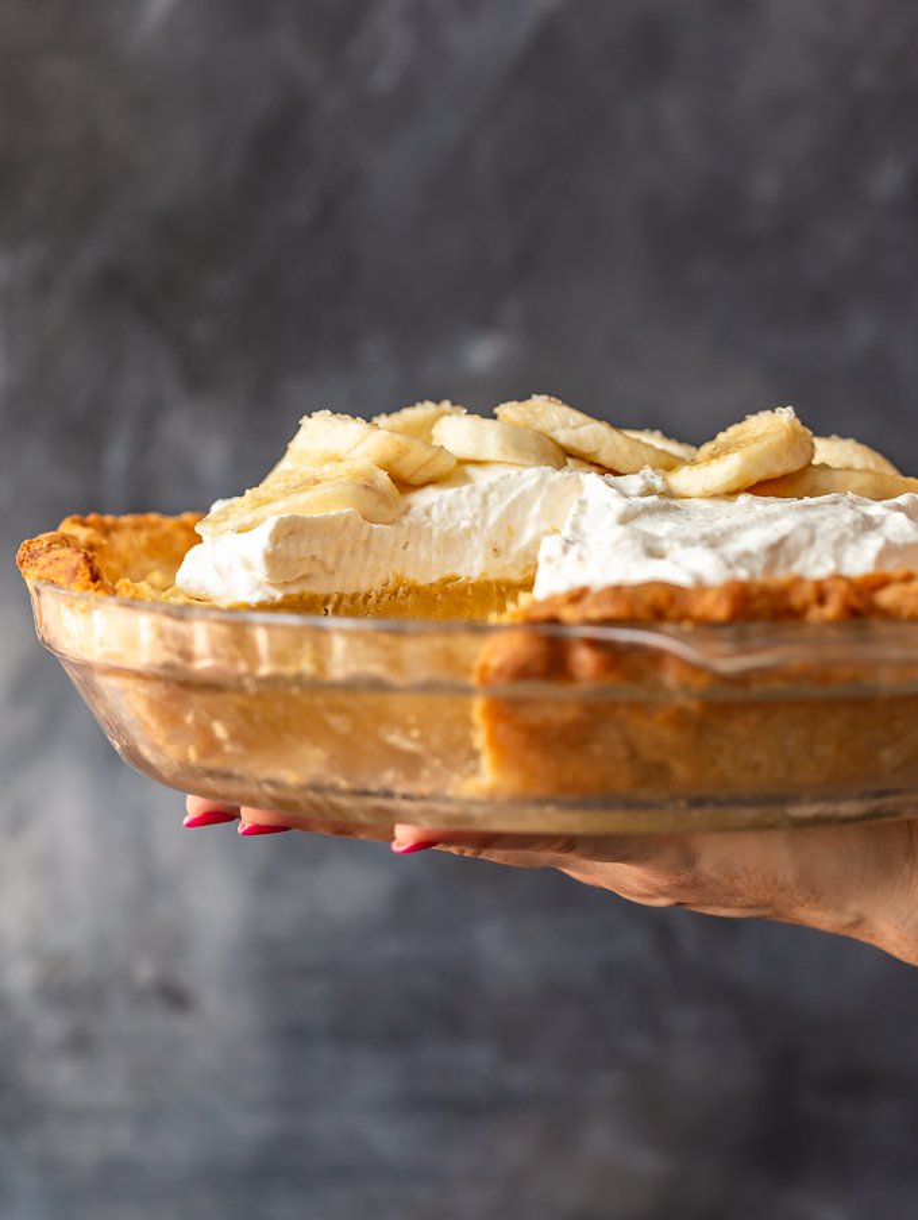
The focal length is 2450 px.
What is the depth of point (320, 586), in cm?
51.1
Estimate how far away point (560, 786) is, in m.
0.440
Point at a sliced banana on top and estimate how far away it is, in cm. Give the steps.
Position in the image: (309, 497)
Opposite edges: (199, 521), (393, 483)
Size in the image = √((393 − 199)² + (521 − 483)²) = 198 px
Actual size ≈ 4.2 cm
Distance from the camera = focal length × actual size / size in the image = 2450 × 4.2 / 198 = 52.0 cm
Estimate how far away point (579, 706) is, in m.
0.431
